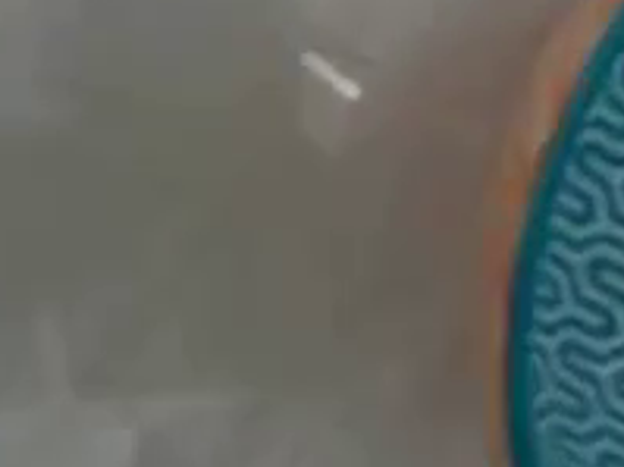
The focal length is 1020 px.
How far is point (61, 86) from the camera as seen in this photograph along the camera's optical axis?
0.157 metres

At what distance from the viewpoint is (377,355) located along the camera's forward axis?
17.0 centimetres

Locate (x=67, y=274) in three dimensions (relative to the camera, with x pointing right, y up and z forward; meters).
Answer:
(-0.037, -0.007, 0.162)

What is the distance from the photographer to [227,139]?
16.1 cm

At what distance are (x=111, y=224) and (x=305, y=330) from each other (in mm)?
35

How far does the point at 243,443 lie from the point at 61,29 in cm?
7.0

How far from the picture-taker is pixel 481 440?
0.573 feet

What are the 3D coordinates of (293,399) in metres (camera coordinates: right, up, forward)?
(-0.003, -0.028, 0.169)

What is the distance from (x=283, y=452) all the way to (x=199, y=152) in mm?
52

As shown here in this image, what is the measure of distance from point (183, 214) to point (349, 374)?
0.038 meters

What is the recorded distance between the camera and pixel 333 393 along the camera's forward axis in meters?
0.170

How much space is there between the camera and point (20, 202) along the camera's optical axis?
0.522ft

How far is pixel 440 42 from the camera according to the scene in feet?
0.530

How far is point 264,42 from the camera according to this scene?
159 millimetres

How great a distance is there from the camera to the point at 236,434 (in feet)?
0.555

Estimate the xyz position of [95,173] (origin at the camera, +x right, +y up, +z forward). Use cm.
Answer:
(-3.2, 0.8, 16.0)

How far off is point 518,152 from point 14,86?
0.077 m
